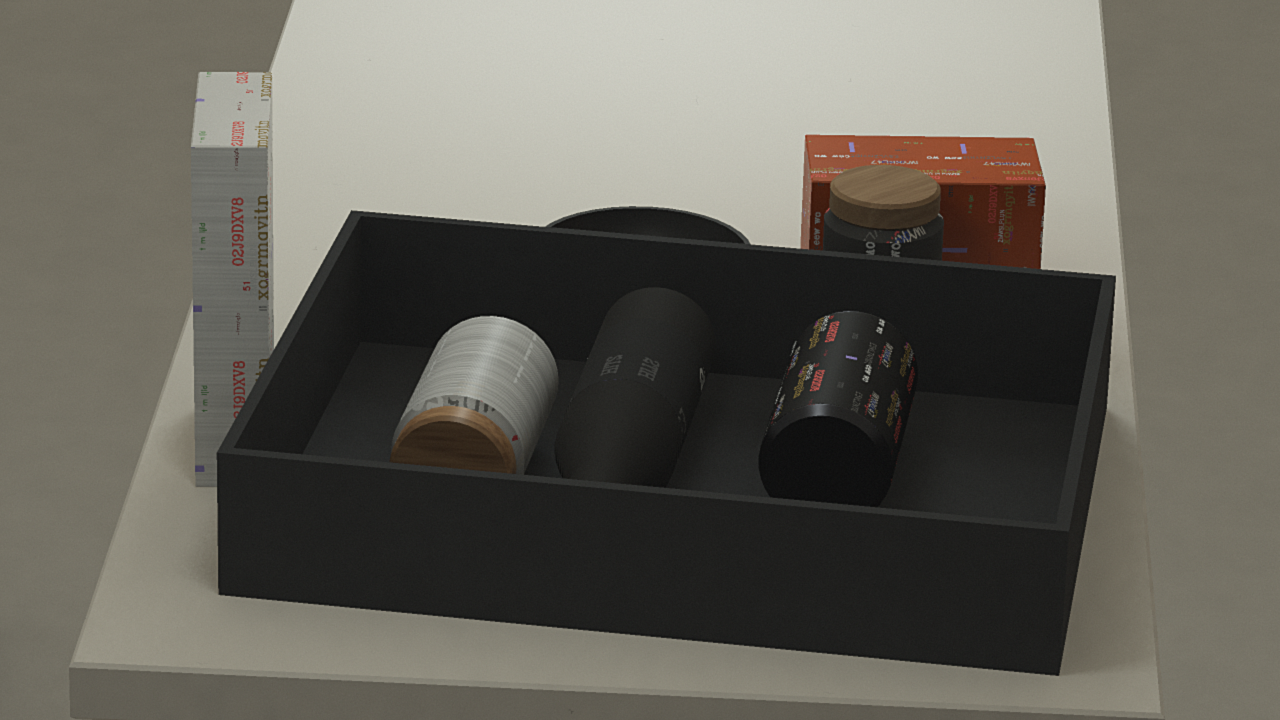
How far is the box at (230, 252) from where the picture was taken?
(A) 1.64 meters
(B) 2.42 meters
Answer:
B
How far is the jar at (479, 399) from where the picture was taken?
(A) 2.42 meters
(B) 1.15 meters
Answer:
A
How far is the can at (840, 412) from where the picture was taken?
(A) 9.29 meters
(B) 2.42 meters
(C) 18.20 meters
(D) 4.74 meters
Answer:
B
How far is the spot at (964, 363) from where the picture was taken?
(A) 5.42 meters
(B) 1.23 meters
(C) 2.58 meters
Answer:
C
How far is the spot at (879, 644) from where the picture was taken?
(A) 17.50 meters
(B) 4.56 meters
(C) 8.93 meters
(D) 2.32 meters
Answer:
D
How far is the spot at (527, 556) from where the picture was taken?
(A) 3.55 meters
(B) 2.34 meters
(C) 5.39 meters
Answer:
B
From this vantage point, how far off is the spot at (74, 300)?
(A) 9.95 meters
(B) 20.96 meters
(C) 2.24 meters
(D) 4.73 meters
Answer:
D
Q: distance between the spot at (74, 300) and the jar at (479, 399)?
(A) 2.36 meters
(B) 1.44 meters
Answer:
A
